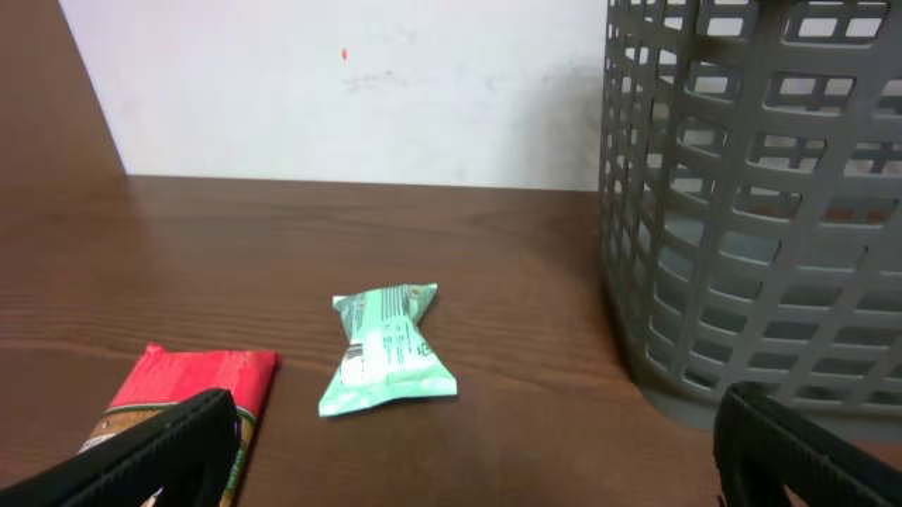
Operator: Relative to my gripper, is the dark grey basket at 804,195 on the left or the right? Use a full sentence.
Robot: In the photo, the dark grey basket is found to the right of the gripper.
Operator: Does the end effector have to travel left to line up with the mint-green packet at 392,368?
Robot: Yes.
Operator: What is the lateral distance, with direction, from the gripper tips to the red packet at 171,375? Use a full sentence.
Robot: Laterally, the red packet at 171,375 lies away from the gripper tips by 185 mm left.
Operator: Robot, how far up or down in your own frame do you need to shift to line up with the dark grey basket? Use a full sentence.
Robot: Seen from the wrist camera, the dark grey basket sits off the gripper axis vertically, at 13 mm up.
Operator: How much reach is still needed along the approach axis to get level with the mint-green packet at 392,368? Use a full sentence.
Robot: For the fingertips to be even with the mint-green packet at 392,368, the arm must advance 164 mm.
Operator: How far does the camera sit from the dark grey basket? Use a full sentence.
Robot: The dark grey basket appears at a camera distance of 184 mm.
